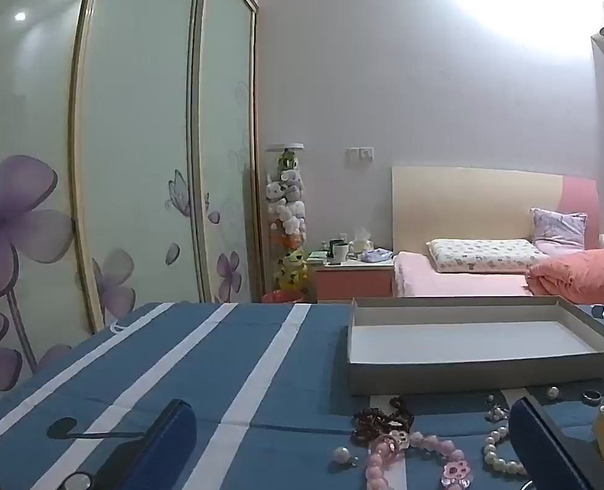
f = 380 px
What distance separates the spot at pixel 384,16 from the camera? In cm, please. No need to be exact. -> 221 cm.
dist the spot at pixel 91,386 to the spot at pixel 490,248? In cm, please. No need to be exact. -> I get 209 cm.
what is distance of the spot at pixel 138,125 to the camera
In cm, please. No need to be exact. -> Its depth is about 124 cm.
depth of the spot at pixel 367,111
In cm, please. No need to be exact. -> I'd say 233 cm.
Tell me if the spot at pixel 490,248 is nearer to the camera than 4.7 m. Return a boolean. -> True
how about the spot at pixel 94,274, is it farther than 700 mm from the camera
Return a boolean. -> True
